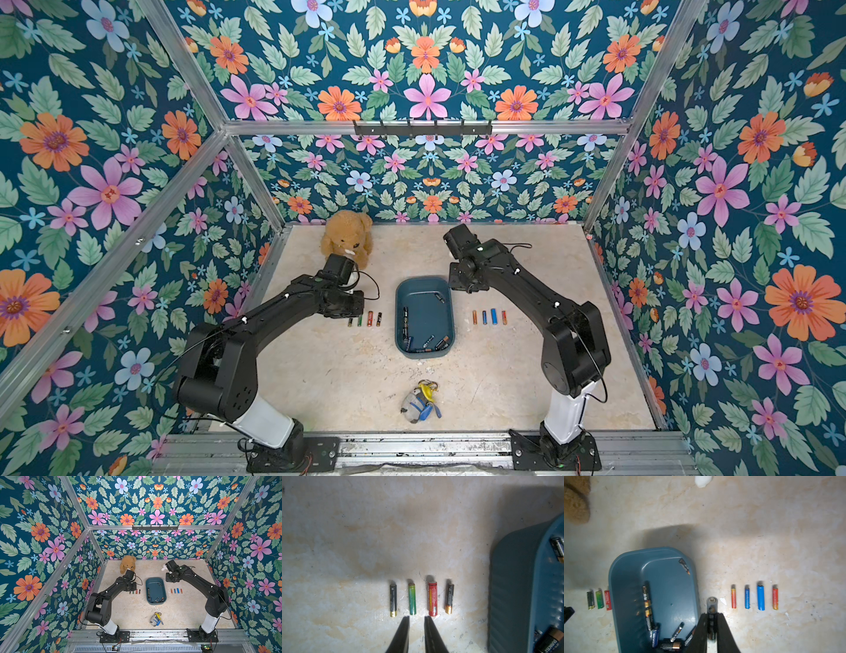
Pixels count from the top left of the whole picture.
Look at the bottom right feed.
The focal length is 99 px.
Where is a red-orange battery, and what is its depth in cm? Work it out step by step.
Position in the image: (775, 597)
Edges: (775, 587), (775, 609)
Apparent size = 609 - 587 = 22 px
Real size ≈ 4.5 cm
Distance from the camera = focal length * real size / apparent size = 99 * 4.5 / 22 = 20.2 cm
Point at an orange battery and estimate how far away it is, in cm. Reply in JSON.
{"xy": [733, 597], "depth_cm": 21.9}
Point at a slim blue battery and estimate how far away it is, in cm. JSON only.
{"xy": [747, 597], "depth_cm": 21.6}
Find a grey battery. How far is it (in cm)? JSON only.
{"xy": [711, 601], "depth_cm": 8.7}
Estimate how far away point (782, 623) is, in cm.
22.0
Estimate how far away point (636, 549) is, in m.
0.246
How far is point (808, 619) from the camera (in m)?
0.214
